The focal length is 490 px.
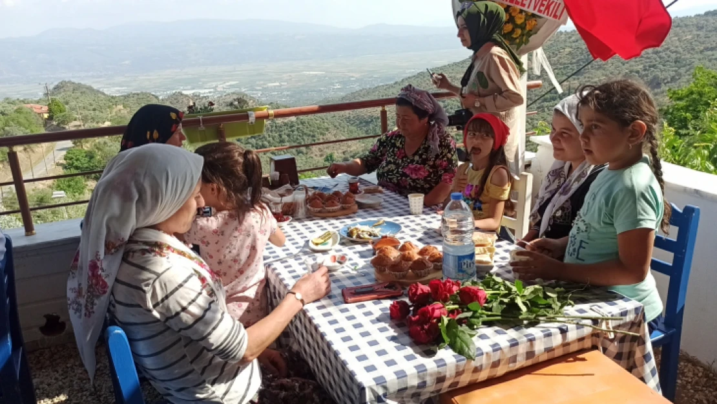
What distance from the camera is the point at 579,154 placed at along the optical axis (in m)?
2.15

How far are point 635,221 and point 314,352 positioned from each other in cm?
105

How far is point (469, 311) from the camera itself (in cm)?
136

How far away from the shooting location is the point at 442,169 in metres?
2.99

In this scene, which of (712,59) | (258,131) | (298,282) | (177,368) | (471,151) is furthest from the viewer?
(712,59)

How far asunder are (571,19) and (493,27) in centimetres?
56

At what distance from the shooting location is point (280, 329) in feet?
4.75

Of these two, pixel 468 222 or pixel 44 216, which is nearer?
pixel 468 222

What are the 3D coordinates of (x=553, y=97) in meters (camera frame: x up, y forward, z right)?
(1.18, 5.57, 2.20)

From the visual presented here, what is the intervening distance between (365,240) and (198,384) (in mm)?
973

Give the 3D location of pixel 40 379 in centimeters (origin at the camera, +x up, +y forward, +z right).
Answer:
(-101, 281, -181)

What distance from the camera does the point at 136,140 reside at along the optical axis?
246 cm

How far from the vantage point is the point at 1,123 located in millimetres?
14258

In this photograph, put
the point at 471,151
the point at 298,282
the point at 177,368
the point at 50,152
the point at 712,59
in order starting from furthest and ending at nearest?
the point at 50,152 > the point at 712,59 > the point at 471,151 > the point at 298,282 > the point at 177,368

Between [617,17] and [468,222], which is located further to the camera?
[617,17]

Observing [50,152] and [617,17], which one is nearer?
[617,17]

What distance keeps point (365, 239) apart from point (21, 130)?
49.6 ft

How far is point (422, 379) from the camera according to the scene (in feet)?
3.91

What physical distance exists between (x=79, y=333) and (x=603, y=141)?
164 centimetres

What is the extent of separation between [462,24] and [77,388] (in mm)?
3374

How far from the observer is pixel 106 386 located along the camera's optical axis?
107 inches

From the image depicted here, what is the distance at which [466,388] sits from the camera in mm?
1325

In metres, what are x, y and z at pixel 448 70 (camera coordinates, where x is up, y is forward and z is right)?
(1.53, 5.74, 1.05)
